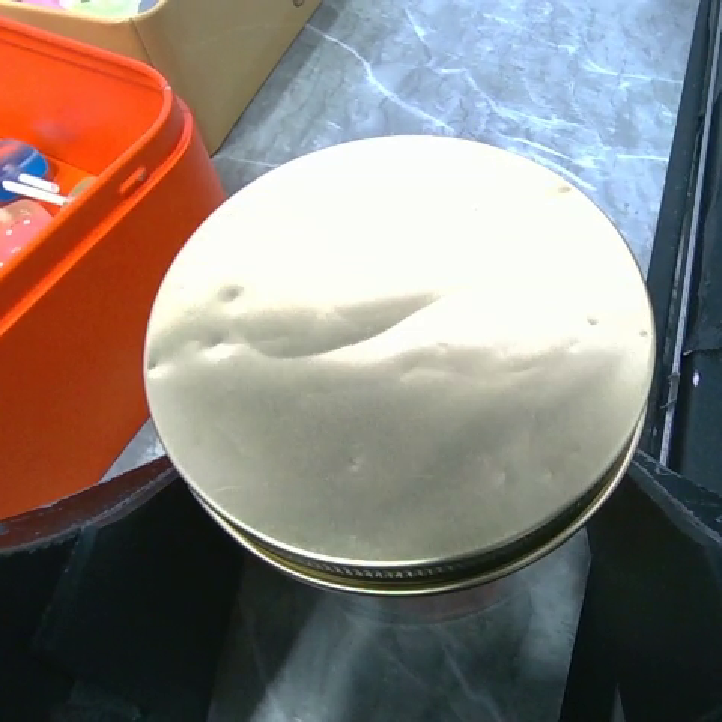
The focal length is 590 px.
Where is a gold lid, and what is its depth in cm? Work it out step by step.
Position in the image: (403, 345)
Opposite edges: (146, 365), (652, 365)
Size in pixels = 652 - 146 = 506 px
True size ≈ 7.5 cm
Depth = focal length * true size / size in pixels = 590 * 7.5 / 506 = 8.7 cm
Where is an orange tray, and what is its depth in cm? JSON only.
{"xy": [54, 327], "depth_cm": 11.9}
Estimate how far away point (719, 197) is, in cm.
19.7
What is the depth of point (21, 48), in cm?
15.6
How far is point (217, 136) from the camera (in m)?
0.205
